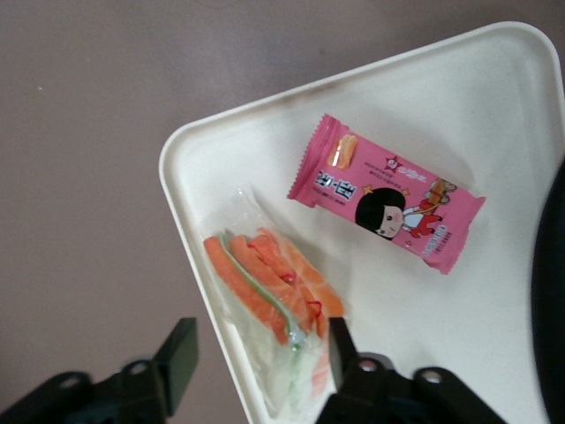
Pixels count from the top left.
alignment move for the pink snack packet @ (388, 195)?
Answer:
7.2 centimetres right, 5.6 centimetres up.
If we only count the gripper's forward direction, how far is the sandwich @ (266, 283) from the fingertips?
Answer:
7.6 centimetres.
Does the TCP fall short of the pink snack packet @ (388, 195) after 10 centimetres along its heading?
Answer:
No.
